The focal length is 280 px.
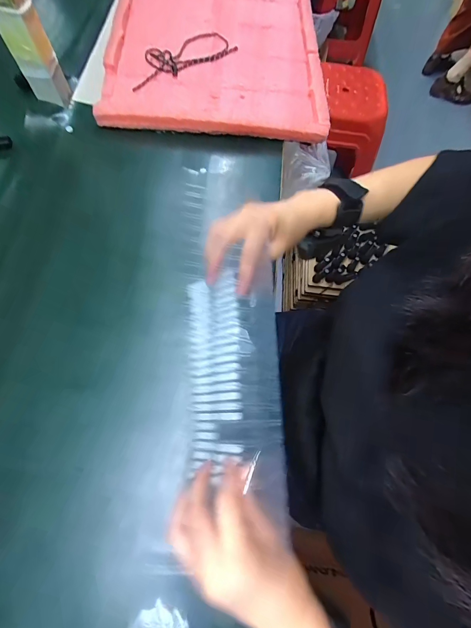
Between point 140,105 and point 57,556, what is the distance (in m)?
0.61

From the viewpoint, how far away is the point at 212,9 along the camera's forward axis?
0.59m

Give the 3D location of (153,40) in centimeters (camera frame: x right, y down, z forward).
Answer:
(-18.9, -63.4, 65.9)

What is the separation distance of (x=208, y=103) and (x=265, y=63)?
0.16 metres

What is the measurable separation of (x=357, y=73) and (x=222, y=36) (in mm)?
653

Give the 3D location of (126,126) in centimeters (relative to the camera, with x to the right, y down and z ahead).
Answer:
(-17.7, -30.4, 45.9)

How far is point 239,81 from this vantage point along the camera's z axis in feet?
1.68

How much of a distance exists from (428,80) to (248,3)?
174.0 cm

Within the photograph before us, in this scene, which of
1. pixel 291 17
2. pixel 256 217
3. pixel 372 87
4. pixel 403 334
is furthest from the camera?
pixel 372 87

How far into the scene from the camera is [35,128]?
451mm

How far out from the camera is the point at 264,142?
18.98 inches

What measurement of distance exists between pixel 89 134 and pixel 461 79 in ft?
6.66

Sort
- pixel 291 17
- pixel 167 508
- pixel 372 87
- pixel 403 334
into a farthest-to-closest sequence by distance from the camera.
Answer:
pixel 372 87
pixel 291 17
pixel 167 508
pixel 403 334

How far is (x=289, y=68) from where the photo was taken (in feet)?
1.70

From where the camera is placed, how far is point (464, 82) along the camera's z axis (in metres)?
1.55

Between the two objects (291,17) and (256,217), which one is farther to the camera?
(291,17)

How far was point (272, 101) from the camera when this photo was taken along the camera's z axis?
49.1cm

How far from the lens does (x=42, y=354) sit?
0.34m

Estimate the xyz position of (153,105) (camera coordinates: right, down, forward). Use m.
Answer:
(-0.131, -0.334, 0.454)

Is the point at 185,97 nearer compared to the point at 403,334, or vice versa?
the point at 403,334

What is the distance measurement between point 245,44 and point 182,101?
0.21m

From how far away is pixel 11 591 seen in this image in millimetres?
271

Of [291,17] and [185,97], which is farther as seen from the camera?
[291,17]
